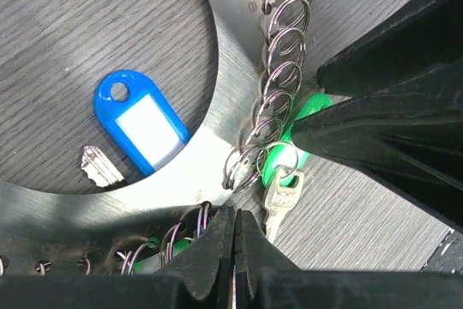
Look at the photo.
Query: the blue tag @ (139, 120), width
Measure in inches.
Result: 0.8 inches.
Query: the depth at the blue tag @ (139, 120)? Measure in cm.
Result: 11.9 centimeters.
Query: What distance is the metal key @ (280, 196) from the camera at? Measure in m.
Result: 0.152 meters.
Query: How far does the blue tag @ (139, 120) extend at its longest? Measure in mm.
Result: 33 millimeters.
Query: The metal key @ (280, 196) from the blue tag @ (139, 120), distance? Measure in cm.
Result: 6.5 centimeters.
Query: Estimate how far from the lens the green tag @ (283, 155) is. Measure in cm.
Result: 14.8 centimeters.
